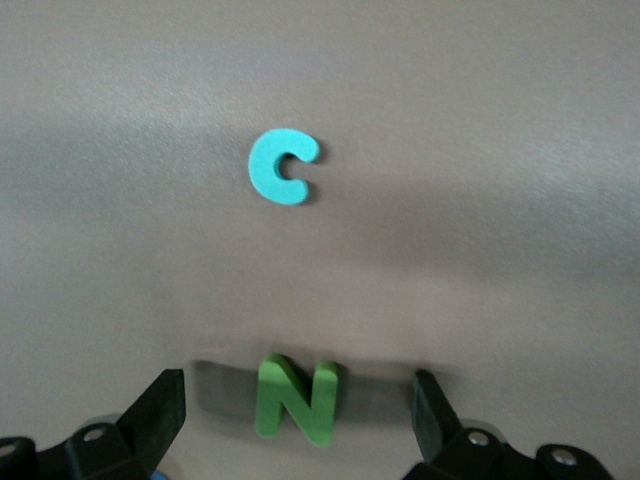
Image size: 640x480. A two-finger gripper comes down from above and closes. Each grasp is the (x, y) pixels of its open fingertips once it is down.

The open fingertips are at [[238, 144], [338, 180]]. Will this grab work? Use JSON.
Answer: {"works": true}

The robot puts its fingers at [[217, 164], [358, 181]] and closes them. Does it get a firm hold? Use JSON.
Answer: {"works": true}

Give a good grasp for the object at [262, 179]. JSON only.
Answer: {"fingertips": [[278, 231], [294, 95]]}

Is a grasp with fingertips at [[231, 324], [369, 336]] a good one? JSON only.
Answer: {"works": false, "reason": "misses"}

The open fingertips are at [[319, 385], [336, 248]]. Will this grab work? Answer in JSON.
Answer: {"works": false, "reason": "finger_hits_object"}

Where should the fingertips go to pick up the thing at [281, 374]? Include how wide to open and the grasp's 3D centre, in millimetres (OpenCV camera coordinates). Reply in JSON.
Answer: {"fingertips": [[231, 388], [365, 402]], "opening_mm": 52, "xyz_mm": [-10, 58, 148]}

